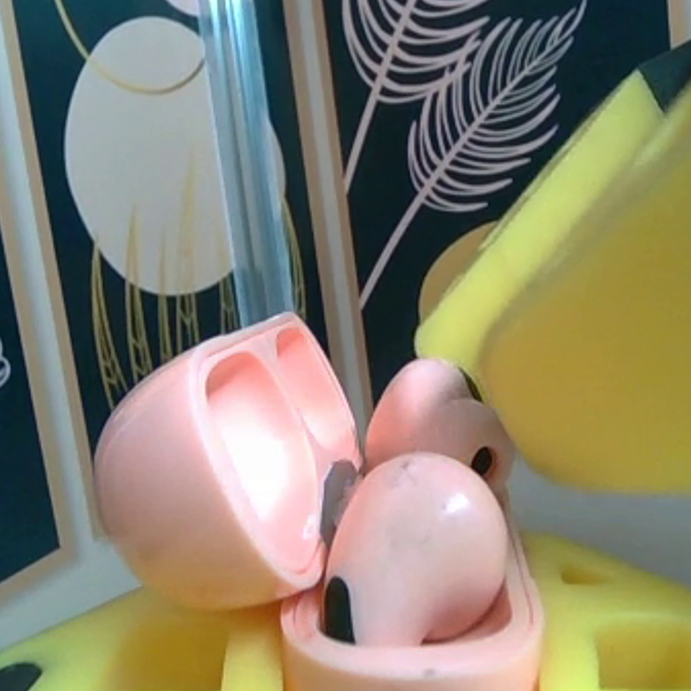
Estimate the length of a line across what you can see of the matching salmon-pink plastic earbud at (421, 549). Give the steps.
Real span ≈ 1.7 cm
Edge pixels: (331, 549), (507, 549)
Span in the image = 507 - 331 = 176 px
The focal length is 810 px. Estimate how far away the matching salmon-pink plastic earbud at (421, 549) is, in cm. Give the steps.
Distance from the camera = focal length × real span / span in the image = 810 × 1.7 / 176 = 7.8 cm
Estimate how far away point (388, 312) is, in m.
0.790
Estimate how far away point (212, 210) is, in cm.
79.3
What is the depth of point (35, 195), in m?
0.612
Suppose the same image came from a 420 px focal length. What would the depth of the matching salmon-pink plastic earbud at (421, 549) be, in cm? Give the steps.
Distance from the camera = focal length × real span / span in the image = 420 × 1.7 / 176 = 4.1 cm
